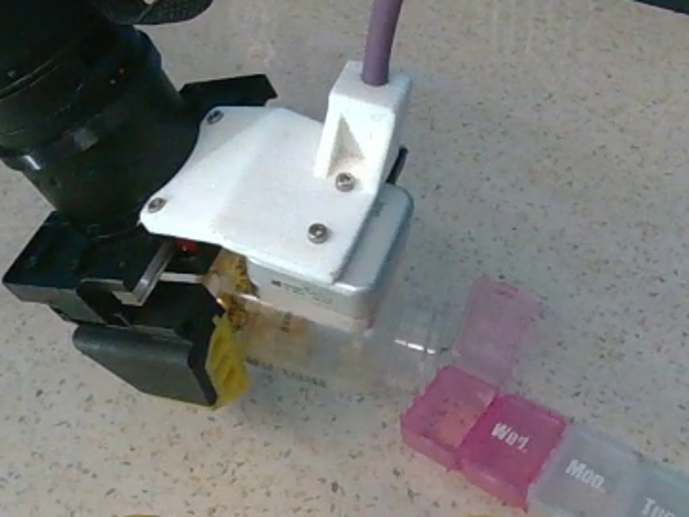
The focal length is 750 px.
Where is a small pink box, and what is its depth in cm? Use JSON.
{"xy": [513, 438], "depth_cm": 28.9}
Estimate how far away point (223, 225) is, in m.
0.213
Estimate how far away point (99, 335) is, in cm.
26.9
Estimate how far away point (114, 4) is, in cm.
20.7
